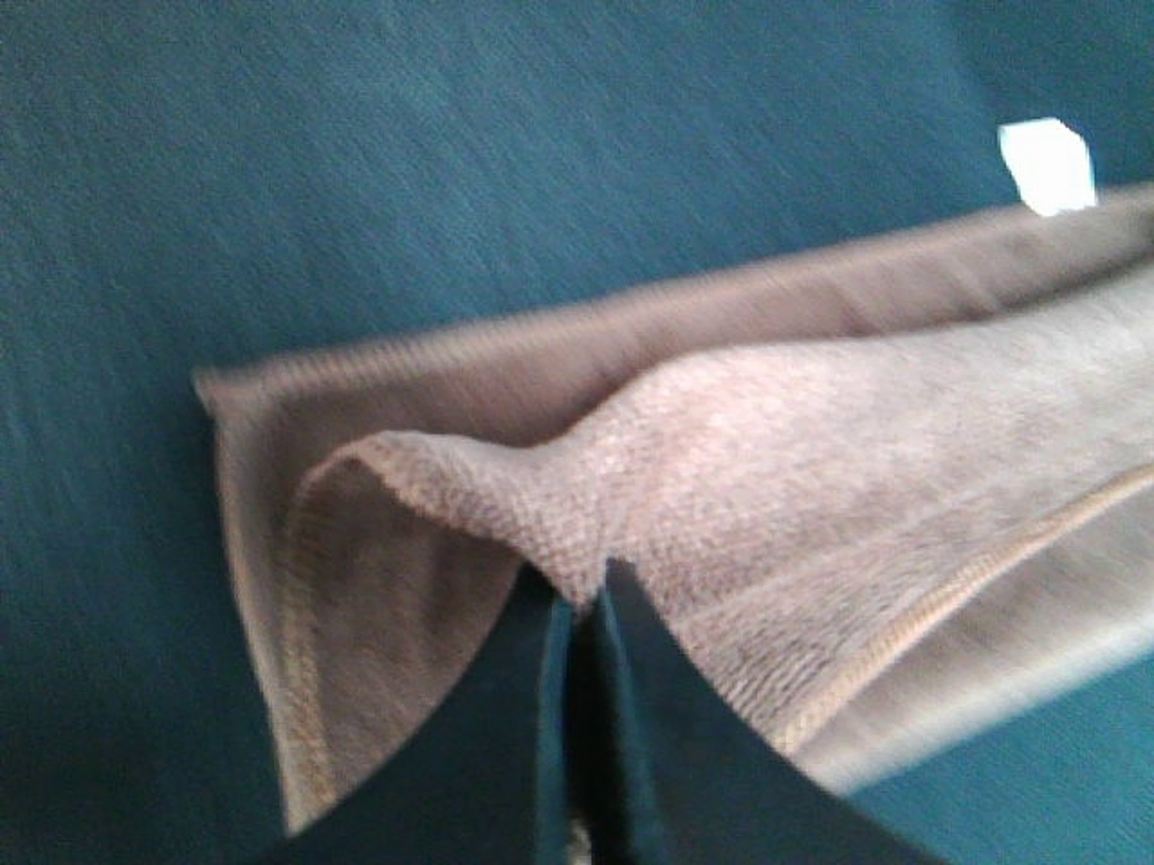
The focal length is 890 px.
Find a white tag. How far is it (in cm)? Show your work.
Location: (1043, 152)
Edges: (1038, 119), (1058, 211)
Span in the image = sqrt((1058 - 1038)**2 + (211 - 119)**2) = 94 px
Real span ~ 3.2 cm
Depth = focal length * real span / span in the image = 890 * 3.2 / 94 = 30.3 cm
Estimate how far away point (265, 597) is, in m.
0.17
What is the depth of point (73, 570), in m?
0.17
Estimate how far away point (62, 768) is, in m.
0.16
